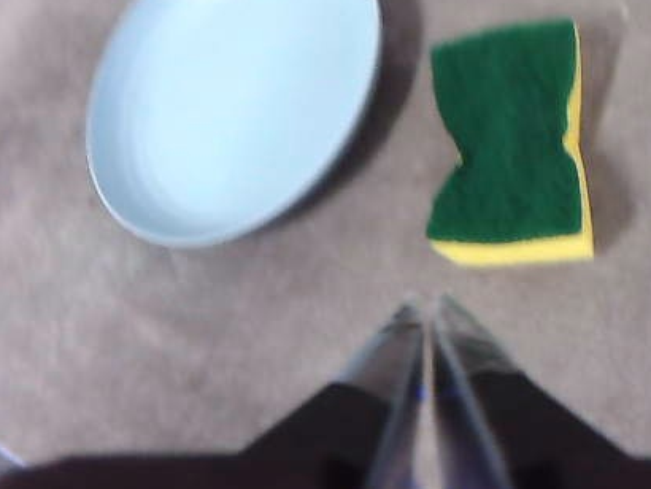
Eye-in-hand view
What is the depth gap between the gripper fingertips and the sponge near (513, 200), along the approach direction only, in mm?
It's 149 mm.

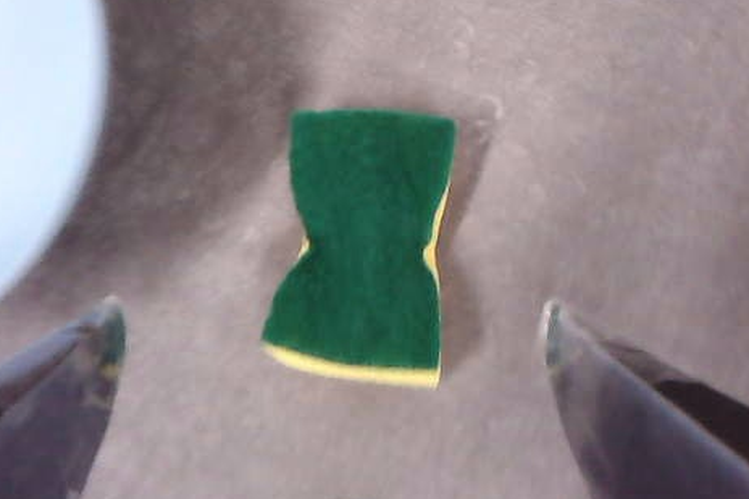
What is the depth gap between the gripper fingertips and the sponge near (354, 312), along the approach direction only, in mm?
It's 117 mm.

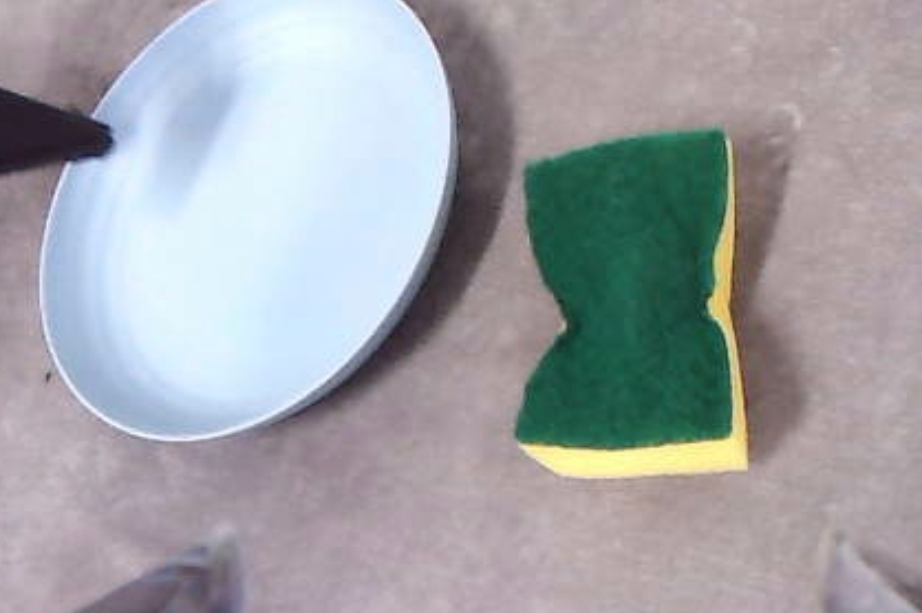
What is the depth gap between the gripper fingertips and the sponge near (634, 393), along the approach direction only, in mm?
It's 148 mm.

